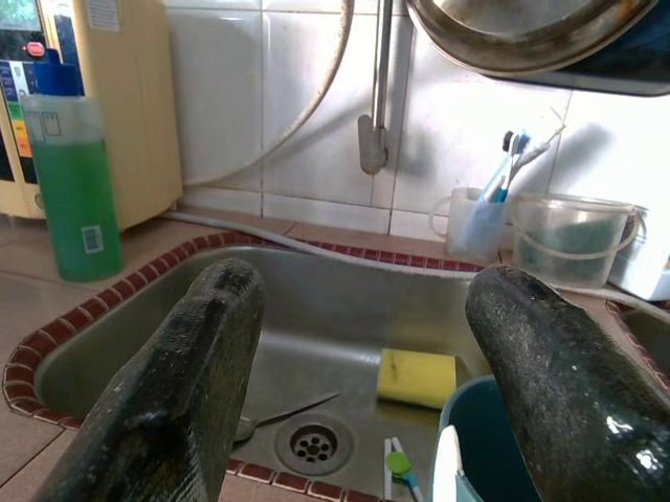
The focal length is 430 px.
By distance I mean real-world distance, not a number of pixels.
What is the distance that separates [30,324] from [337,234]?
1.183ft

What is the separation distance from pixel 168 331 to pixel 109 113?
0.465 m

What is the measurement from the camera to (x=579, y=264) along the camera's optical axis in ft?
1.440

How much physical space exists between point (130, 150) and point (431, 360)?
445 millimetres

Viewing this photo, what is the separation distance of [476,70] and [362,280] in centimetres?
28.3

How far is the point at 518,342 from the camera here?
0.259 feet

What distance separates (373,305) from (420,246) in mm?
103

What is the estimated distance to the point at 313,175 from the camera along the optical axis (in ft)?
1.959

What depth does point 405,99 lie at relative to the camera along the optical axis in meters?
0.536

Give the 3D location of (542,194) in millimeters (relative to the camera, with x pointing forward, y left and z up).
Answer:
(538, -264, 72)

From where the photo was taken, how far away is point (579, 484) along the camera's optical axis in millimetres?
62

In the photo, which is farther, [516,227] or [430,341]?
[430,341]

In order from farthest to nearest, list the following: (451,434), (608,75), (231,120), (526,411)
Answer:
(231,120)
(608,75)
(451,434)
(526,411)

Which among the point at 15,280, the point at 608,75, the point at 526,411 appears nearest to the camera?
the point at 526,411

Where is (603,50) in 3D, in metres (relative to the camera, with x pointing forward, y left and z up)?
(0.430, -0.274, 0.206)

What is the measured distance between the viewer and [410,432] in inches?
18.52

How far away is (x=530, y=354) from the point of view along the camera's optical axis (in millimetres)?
75

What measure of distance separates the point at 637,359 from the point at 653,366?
0.49 inches

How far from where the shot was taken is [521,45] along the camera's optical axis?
42.7 cm

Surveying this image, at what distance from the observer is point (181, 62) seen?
577 mm

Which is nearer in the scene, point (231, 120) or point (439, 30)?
point (439, 30)

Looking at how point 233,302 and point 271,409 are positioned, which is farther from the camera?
point 271,409

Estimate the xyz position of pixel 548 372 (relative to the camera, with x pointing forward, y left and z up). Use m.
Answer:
(0.069, -0.035, -0.021)
